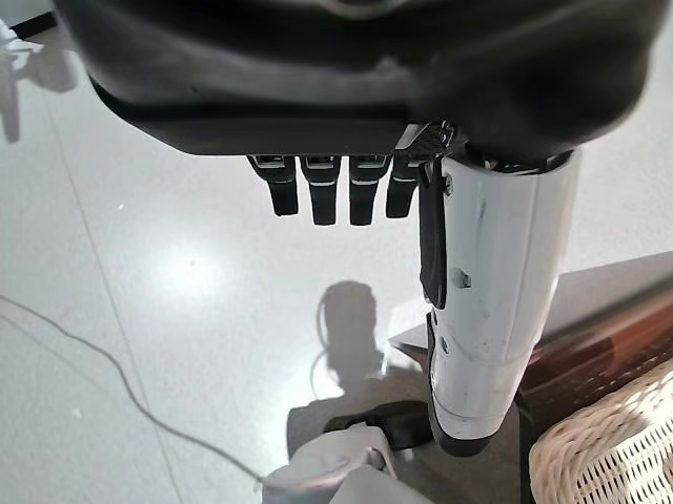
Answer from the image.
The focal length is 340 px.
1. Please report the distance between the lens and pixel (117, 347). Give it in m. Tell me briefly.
The range from the camera to pixel (117, 347) is 0.568 m.
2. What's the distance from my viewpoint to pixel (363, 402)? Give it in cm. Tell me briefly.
The range from the camera to pixel (363, 402) is 53.9 cm.
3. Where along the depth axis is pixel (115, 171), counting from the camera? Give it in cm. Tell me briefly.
The depth of pixel (115, 171) is 66.1 cm.
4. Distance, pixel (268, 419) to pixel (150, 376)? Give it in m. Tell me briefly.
A string stretched from pixel (268, 419) to pixel (150, 376) would measure 0.205 m.
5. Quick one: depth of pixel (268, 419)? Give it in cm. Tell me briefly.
Pixel (268, 419) appears at a camera distance of 53.3 cm.
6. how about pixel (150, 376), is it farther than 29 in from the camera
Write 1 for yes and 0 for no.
0
